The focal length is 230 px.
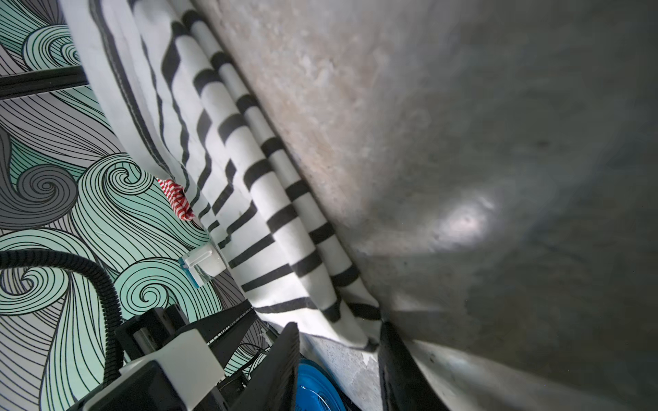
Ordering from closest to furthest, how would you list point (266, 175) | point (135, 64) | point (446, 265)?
1. point (446, 265)
2. point (266, 175)
3. point (135, 64)

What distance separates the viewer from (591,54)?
27 millimetres

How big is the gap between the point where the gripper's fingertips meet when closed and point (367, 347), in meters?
0.01

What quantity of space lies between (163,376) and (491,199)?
0.513 ft

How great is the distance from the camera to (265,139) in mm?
82

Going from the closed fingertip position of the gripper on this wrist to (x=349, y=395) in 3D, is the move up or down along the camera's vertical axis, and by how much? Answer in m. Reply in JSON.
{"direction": "down", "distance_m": 0.114}

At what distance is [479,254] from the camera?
0.161 ft

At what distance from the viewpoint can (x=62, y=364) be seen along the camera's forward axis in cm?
50.7

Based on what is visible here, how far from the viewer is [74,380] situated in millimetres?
511

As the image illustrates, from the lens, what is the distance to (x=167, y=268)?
2.067 feet

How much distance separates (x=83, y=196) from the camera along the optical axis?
0.57 metres

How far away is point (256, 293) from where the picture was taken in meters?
0.14

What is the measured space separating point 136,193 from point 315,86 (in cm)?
78.3

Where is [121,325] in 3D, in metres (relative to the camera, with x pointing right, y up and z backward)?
(-0.157, -0.084, -0.168)

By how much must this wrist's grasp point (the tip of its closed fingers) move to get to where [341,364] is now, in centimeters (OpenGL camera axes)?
(0.4, -6.9, -8.7)

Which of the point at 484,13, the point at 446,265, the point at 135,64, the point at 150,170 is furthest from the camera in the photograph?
the point at 150,170

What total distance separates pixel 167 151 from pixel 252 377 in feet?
0.50

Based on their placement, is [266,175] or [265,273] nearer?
[266,175]

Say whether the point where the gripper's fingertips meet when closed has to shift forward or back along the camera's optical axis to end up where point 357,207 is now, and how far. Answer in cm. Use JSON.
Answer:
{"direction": "back", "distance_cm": 2.2}

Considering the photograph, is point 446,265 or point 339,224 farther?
point 339,224

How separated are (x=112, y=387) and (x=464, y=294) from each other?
0.16 m

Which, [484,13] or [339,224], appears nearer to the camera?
[484,13]

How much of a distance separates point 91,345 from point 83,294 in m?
0.11

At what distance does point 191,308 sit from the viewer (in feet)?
2.10

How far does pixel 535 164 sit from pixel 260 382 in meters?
0.08

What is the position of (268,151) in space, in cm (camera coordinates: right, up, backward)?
(-2.4, 1.7, -8.2)

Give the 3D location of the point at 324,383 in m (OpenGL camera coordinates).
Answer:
(-0.013, -0.164, -0.223)
